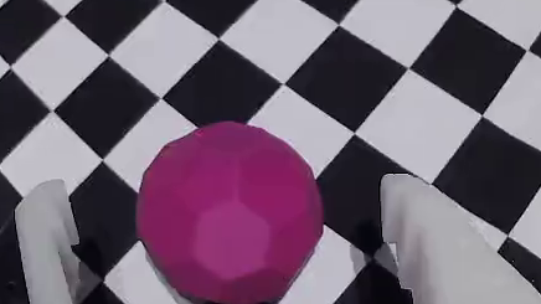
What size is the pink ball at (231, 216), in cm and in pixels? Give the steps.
True size ≈ 3.2 cm
Edges: (152, 164), (303, 264)
Size in the image = √((303 − 152)² + (264 − 164)²) = 181 px
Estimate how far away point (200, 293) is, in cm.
11.0
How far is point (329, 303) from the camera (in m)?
0.129
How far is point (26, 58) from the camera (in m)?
0.163
